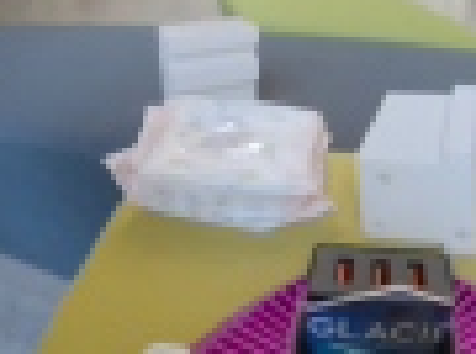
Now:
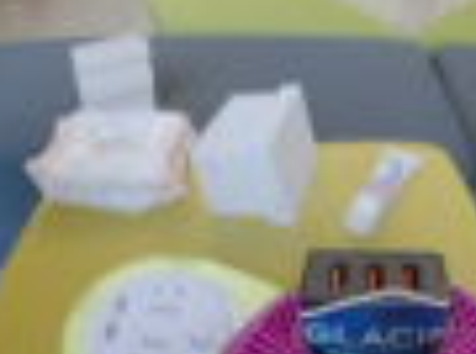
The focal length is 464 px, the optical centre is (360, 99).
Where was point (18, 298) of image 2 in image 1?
[88, 342]
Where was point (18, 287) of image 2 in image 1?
[88, 326]
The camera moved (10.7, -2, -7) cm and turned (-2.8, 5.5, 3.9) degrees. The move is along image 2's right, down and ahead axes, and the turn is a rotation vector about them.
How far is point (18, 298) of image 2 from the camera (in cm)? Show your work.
Match in image 1: (88, 342)
Lens distortion: too large to triangulate
Depth by eye ~ 25.3 cm
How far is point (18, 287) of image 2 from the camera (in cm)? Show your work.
Match in image 1: (88, 326)
Lens distortion: too large to triangulate
Depth by eye ~ 26.3 cm
